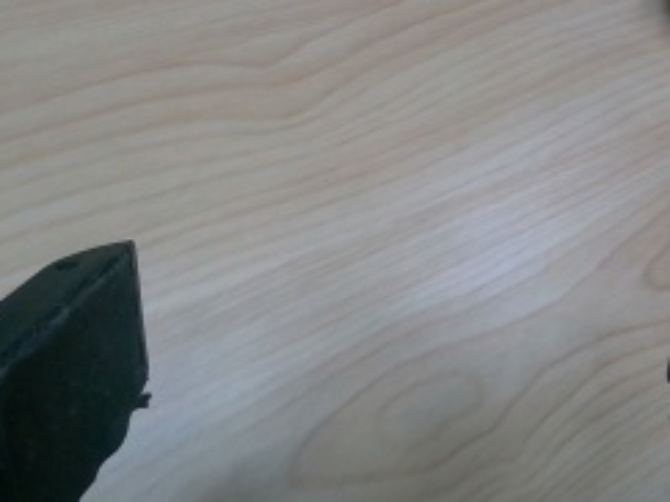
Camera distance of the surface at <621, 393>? 12.9 cm
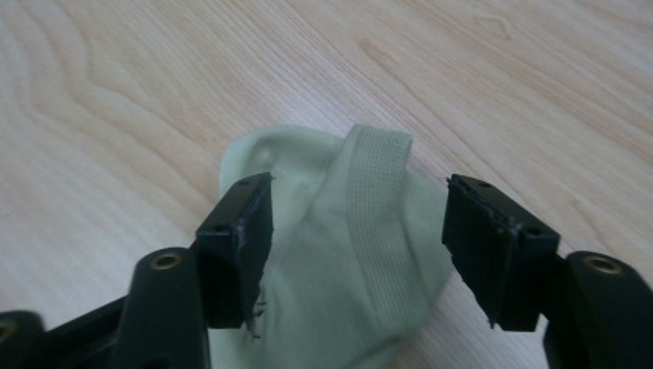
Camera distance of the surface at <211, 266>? 6.8 cm
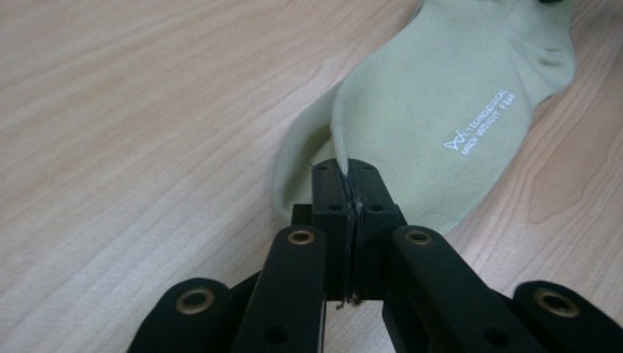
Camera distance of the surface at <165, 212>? 13.6 cm
